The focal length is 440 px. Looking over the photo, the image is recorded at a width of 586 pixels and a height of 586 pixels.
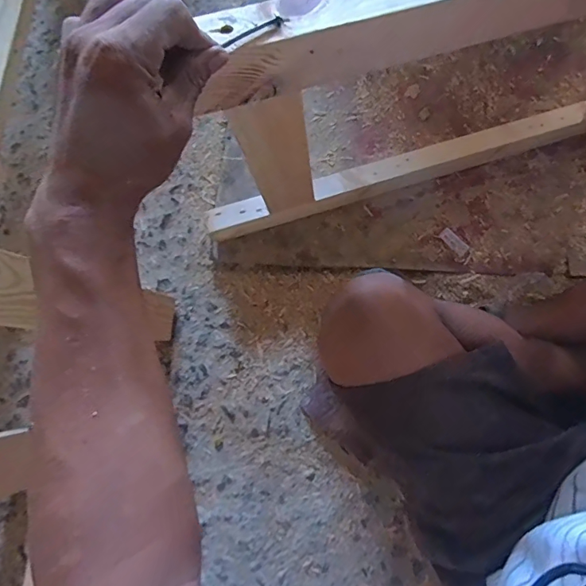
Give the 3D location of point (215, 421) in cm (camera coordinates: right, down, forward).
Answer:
(-10.2, 17.5, 67.8)

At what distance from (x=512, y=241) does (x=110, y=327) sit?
595 mm

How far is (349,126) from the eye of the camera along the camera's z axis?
2.346 ft

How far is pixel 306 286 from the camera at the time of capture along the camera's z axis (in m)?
0.69

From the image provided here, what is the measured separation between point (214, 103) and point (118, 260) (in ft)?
0.51

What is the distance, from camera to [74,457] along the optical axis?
25.8 cm

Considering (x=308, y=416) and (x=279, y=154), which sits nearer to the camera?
(x=279, y=154)

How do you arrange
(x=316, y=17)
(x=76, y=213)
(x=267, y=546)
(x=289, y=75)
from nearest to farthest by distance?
(x=76, y=213), (x=316, y=17), (x=289, y=75), (x=267, y=546)

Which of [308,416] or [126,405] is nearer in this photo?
[126,405]

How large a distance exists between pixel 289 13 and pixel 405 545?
633 millimetres

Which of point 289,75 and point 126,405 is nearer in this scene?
point 126,405

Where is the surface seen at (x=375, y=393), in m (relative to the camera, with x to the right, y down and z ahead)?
(0.078, 0.089, 0.414)

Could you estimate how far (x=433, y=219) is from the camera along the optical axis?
2.209 feet

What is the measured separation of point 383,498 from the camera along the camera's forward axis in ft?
2.06

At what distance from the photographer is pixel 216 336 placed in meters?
0.70

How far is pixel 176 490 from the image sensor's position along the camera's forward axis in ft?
0.95

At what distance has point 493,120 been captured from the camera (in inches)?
27.04

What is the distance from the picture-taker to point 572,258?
637 millimetres

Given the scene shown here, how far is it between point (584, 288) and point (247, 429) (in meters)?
0.51

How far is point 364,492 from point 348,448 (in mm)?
61

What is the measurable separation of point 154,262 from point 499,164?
577 mm

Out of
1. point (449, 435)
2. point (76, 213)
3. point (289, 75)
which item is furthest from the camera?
point (449, 435)

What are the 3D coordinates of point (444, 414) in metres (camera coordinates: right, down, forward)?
(0.145, 0.113, 0.424)
